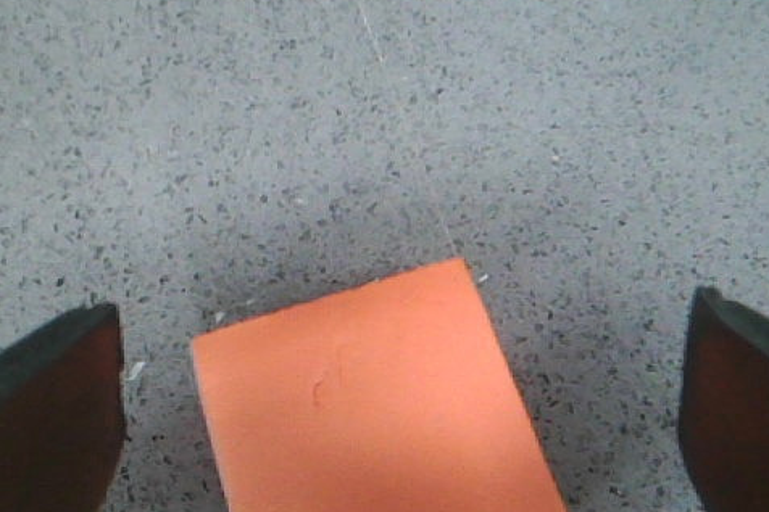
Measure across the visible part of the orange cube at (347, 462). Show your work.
Actual size: about 5.8 cm
Endpoints: (227, 499), (524, 410)
Size in the image = sqrt((524 - 227)^2 + (499 - 410)^2) = 310 px
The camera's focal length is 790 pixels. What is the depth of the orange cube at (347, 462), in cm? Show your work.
Distance = focal length * actual size / size in the image = 790 * 5.8 / 310 = 14.8 cm
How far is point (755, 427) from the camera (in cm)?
8.5
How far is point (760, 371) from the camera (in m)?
0.084
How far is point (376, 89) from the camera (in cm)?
26.0
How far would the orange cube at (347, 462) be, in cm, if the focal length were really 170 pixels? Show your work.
Distance = focal length * actual size / size in the image = 170 * 5.8 / 310 = 3.2 cm
